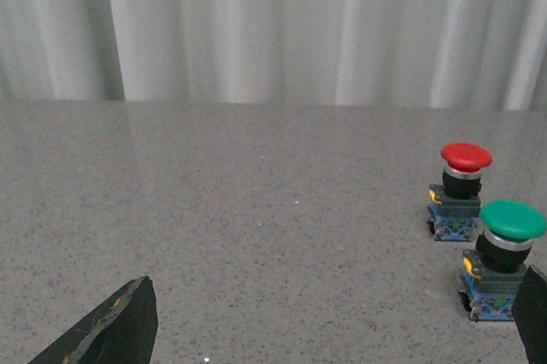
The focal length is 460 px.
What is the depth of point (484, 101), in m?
0.69
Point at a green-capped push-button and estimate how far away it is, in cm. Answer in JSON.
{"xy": [513, 220], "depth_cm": 27.2}
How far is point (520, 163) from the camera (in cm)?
51.9
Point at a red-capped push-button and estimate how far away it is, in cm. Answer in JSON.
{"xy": [465, 157], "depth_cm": 34.6}
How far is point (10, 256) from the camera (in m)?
0.35
